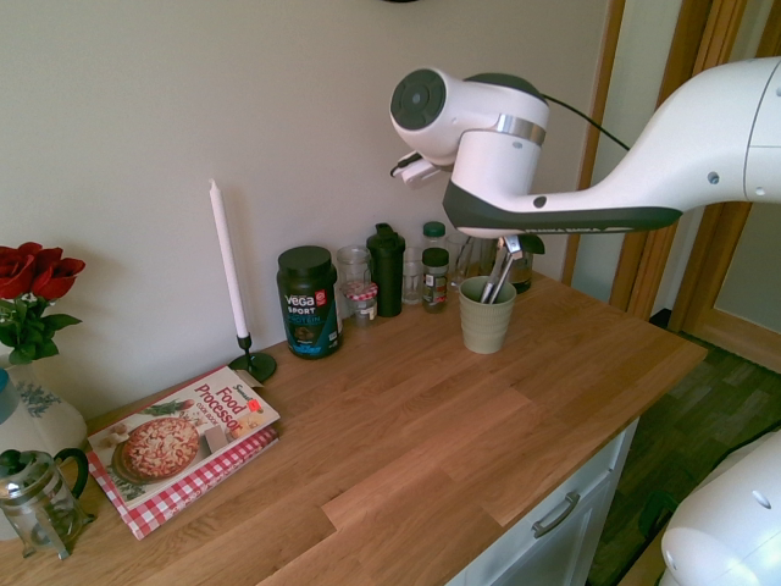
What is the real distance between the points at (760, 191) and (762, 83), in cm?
7.8
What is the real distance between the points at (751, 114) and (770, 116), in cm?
1.2
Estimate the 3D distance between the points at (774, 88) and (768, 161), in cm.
5.2
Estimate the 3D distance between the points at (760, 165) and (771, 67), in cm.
7.4
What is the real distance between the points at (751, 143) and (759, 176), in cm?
2.6
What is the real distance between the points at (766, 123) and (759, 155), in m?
0.022
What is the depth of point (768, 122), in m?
0.350
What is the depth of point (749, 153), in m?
0.362
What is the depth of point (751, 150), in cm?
36.1
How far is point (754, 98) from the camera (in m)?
0.357
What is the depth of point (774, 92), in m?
0.350
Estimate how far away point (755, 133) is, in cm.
35.6
